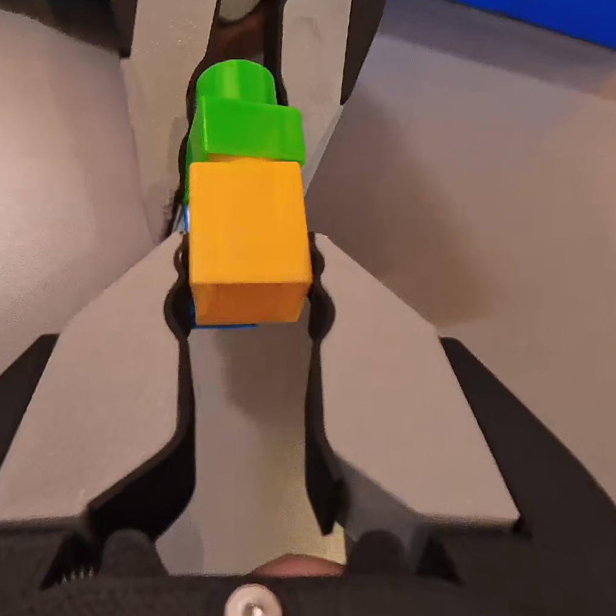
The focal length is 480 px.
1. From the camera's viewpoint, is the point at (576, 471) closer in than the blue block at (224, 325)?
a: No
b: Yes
b
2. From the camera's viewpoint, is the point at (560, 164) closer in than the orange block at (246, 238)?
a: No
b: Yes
a
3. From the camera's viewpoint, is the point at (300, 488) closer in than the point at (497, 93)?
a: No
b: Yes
b
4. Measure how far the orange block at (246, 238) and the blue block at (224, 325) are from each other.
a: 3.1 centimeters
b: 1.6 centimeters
a
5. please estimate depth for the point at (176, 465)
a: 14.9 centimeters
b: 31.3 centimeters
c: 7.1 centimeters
c
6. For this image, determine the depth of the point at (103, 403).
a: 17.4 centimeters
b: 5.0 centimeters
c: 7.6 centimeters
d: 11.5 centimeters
c
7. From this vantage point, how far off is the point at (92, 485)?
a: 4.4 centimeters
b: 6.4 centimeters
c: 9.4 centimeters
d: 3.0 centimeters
b
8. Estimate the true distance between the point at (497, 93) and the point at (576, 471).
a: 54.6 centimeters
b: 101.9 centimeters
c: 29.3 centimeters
c
